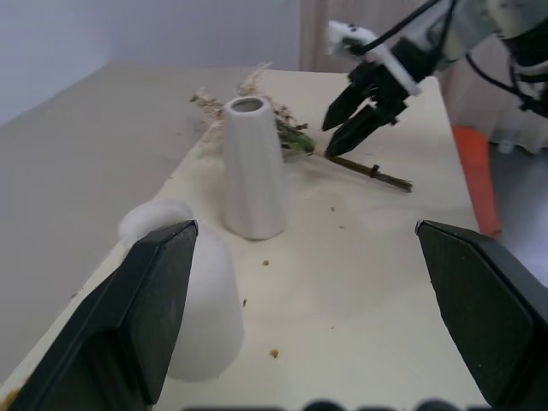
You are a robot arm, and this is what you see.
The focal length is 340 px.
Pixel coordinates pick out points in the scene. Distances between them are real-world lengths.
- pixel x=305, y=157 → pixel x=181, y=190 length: 17.6 centimetres.
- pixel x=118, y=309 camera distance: 6.1 centimetres.
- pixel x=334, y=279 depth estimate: 32.6 centimetres.
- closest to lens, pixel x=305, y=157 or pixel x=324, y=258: Pixel x=324, y=258.
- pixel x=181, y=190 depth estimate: 44.3 centimetres.
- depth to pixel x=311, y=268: 33.8 centimetres.
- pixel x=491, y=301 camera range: 6.9 centimetres.
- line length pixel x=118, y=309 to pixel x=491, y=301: 7.4 centimetres.
